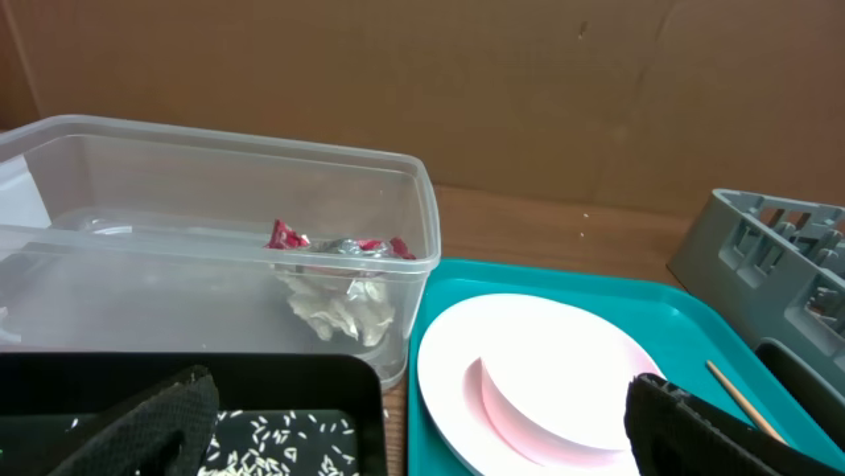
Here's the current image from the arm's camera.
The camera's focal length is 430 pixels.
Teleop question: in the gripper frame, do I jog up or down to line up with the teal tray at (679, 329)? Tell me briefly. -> It's down in the gripper's frame.
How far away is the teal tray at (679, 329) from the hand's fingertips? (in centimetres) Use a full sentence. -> Measured at the fingertips, my distance to the teal tray at (679, 329) is 40.4 centimetres.
